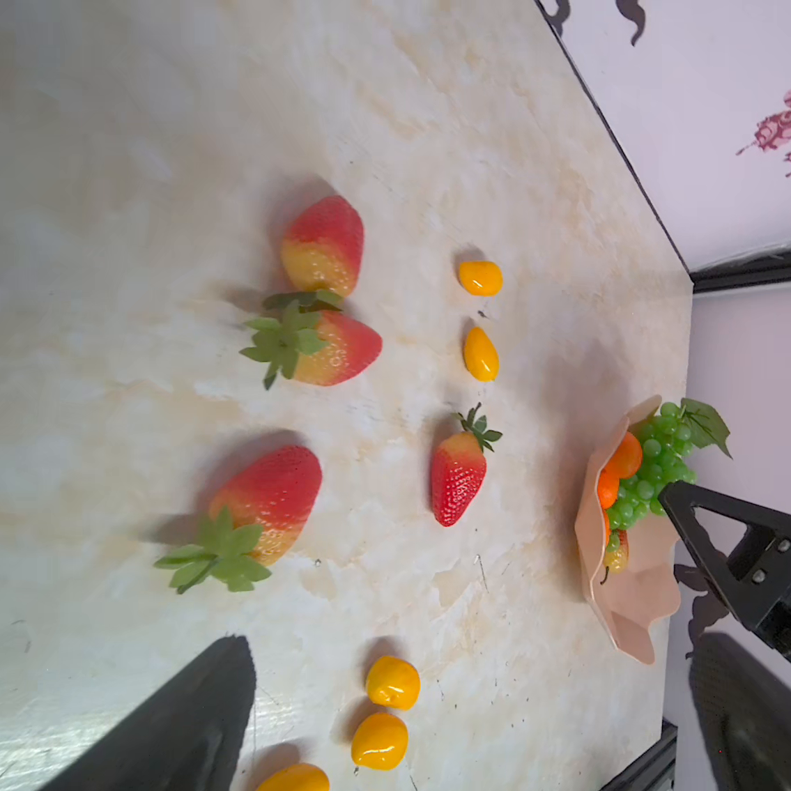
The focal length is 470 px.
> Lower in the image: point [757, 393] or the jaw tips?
the jaw tips
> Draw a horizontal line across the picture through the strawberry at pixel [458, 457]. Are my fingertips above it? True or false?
false
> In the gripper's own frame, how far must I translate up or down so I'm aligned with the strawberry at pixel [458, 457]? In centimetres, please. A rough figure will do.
down 8
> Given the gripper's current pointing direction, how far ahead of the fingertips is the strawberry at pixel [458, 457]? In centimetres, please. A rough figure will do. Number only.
20
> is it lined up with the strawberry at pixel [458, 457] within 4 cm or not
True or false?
false
